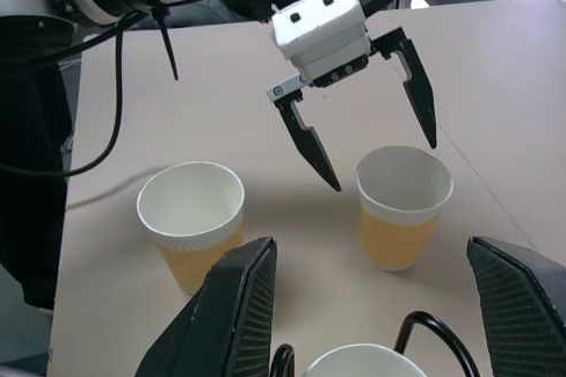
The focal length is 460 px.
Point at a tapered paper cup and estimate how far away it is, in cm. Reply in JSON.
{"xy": [190, 203], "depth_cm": 34.3}
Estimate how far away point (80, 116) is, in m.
0.512
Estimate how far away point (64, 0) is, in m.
0.288
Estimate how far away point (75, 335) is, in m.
0.336
